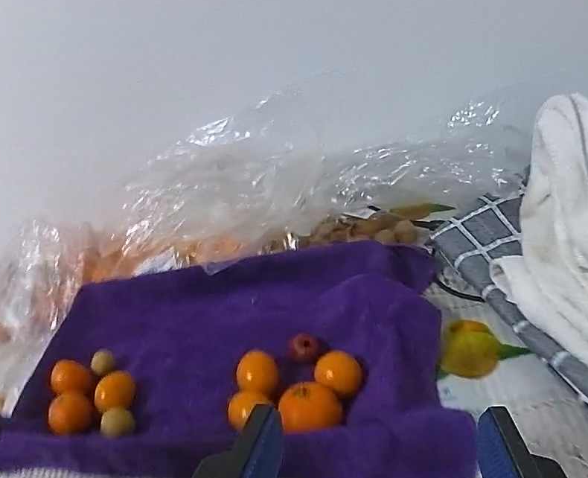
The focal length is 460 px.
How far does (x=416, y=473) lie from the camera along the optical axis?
0.756 ft

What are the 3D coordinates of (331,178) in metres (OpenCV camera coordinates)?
(0.033, -0.055, 0.416)

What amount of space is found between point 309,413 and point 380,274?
0.134 metres

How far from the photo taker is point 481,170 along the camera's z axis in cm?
37.2

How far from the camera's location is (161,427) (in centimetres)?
32.4

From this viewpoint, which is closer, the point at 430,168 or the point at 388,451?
the point at 388,451

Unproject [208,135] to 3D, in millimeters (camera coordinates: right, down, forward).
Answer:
(-90, -108, 465)

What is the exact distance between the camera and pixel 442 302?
0.375m

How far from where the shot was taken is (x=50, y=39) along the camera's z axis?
1.502 feet

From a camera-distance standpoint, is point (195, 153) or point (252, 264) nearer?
point (252, 264)

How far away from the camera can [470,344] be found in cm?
32.5

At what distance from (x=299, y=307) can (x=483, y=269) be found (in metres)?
0.163

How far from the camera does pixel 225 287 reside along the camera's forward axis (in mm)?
447

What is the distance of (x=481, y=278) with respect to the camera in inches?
13.32

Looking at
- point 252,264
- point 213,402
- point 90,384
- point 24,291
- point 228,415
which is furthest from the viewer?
point 24,291

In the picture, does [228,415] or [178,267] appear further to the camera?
[178,267]

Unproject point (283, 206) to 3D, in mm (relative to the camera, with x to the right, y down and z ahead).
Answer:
(-11, -31, 446)

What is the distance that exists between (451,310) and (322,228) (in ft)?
0.492

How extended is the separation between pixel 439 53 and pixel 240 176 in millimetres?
250

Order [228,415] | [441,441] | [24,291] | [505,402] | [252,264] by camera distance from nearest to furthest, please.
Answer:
[441,441] < [505,402] < [228,415] < [252,264] < [24,291]

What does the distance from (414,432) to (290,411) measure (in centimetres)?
8.1

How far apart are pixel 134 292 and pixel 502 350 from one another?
36.0 cm

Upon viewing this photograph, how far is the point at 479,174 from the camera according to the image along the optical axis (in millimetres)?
375
